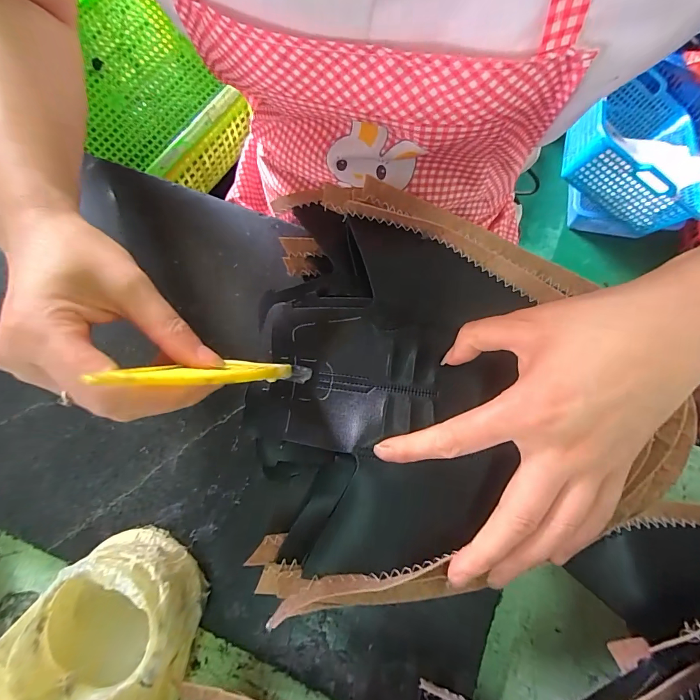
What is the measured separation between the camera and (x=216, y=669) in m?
0.26

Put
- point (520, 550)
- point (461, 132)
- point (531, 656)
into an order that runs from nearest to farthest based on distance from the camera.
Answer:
point (520, 550), point (461, 132), point (531, 656)

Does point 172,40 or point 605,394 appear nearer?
point 605,394

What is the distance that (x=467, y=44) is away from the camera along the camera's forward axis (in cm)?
17.1

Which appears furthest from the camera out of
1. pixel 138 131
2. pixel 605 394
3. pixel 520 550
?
pixel 138 131

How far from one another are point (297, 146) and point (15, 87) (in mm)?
181

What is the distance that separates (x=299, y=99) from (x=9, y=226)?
6.91 inches

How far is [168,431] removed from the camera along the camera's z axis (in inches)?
10.90

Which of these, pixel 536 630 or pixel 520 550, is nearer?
pixel 520 550

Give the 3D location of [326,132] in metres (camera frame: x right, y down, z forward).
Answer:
(-0.019, -0.170, 0.293)

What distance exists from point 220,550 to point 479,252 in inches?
10.60

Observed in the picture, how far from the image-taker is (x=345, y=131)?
0.28 m

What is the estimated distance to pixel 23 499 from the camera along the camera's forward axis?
26.7 cm

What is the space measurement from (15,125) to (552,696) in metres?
0.48

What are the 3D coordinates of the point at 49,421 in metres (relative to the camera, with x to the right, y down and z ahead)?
(-0.225, 0.053, 0.280)

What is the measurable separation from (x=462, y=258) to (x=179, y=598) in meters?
0.28

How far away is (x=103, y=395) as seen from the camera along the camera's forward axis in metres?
0.15

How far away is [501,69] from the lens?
17.7 centimetres

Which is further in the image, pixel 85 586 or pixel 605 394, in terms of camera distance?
pixel 85 586

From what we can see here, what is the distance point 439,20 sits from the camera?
16.7 centimetres

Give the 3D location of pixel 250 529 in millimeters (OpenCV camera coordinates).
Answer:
(-69, 123, 257)

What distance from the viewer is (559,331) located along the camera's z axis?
17.7cm
